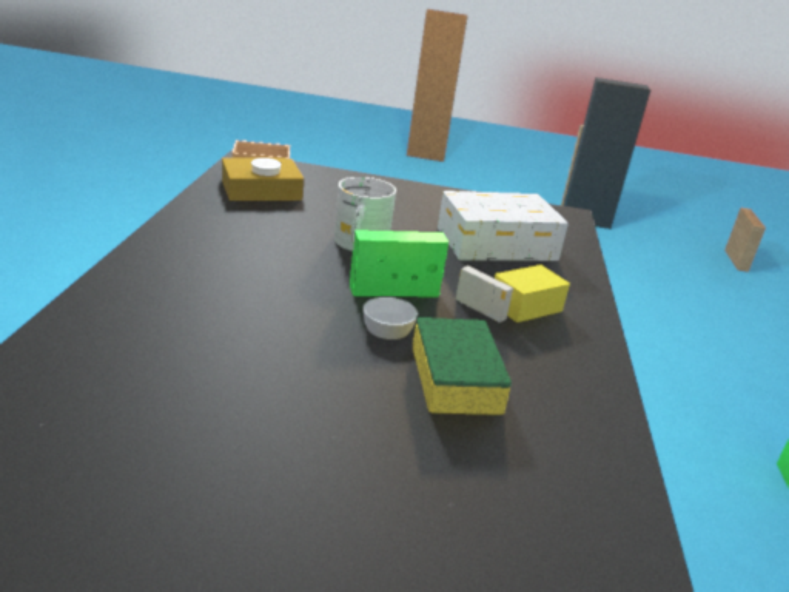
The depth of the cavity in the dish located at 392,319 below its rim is 1.5 cm.
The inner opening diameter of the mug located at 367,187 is 6.8 cm.
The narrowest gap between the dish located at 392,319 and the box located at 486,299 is 8.2 cm.
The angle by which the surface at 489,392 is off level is 89 deg.
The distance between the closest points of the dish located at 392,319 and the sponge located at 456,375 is 1.4 cm.
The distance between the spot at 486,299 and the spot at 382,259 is 12.1 cm.
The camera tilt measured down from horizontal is 28 deg.
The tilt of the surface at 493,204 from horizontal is 0 deg.
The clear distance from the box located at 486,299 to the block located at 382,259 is 1.9 cm.
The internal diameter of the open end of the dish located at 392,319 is 5.2 cm.
